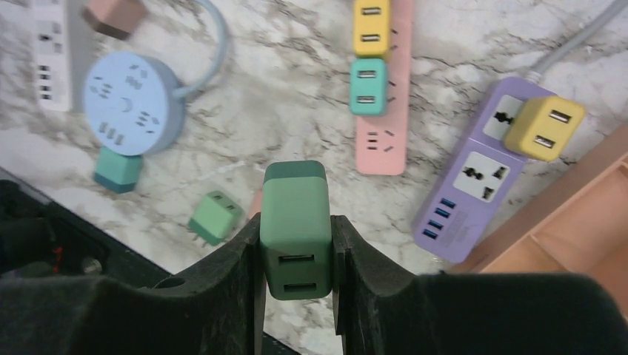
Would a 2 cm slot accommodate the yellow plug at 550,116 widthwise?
nope
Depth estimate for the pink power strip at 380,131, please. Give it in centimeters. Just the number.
28.0
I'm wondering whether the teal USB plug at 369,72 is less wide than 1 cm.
nope
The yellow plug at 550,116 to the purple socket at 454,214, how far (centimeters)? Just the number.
10.4
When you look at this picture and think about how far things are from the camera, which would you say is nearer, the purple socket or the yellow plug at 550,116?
yellow plug
